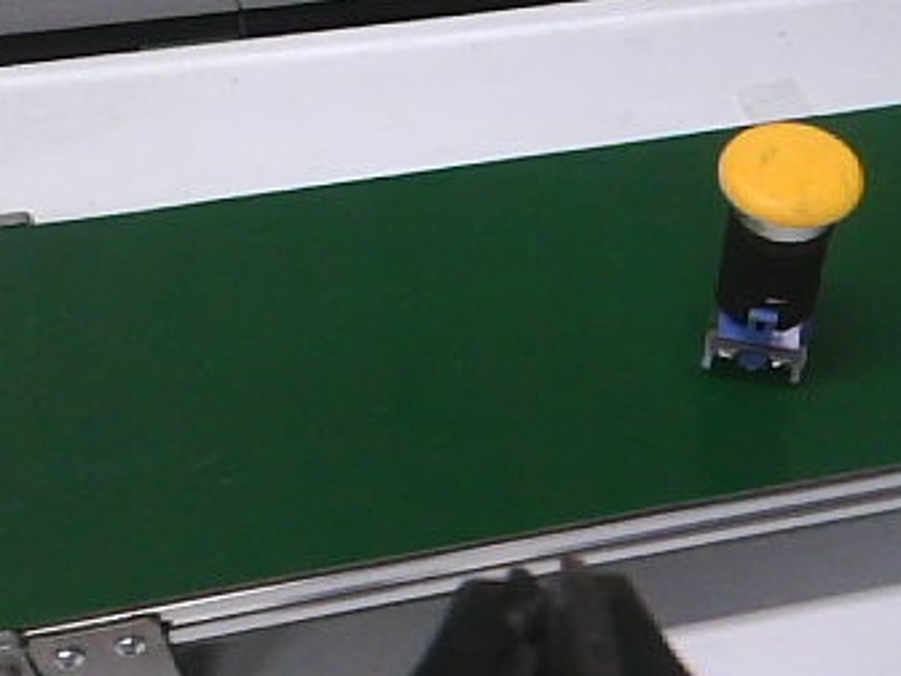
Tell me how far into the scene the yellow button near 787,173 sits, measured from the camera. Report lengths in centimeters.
Around 33.8 cm.
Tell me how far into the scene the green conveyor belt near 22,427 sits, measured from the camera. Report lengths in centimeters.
Around 37.7 cm.
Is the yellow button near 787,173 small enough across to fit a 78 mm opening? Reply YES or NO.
YES.
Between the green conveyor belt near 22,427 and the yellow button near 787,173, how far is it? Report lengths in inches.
Around 8.9 in.
